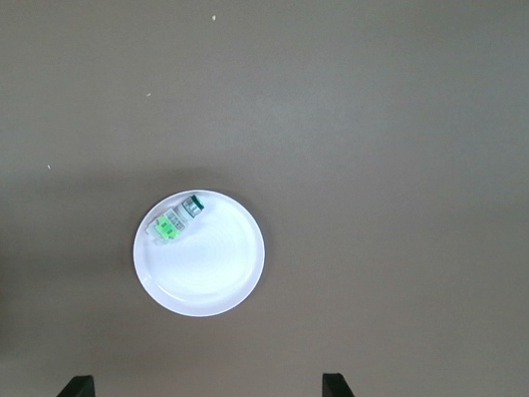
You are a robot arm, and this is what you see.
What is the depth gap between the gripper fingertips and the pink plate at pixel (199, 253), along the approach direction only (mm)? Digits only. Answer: 401
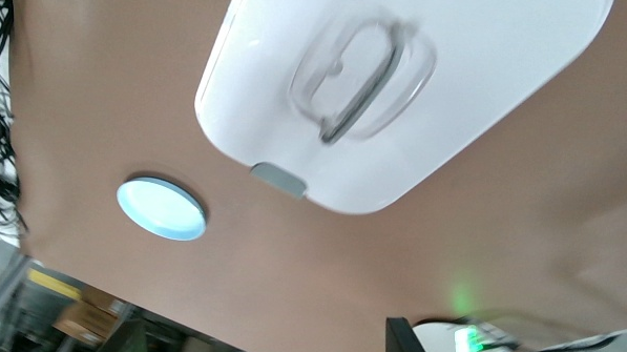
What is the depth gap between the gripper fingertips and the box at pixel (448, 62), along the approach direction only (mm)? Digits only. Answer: 163
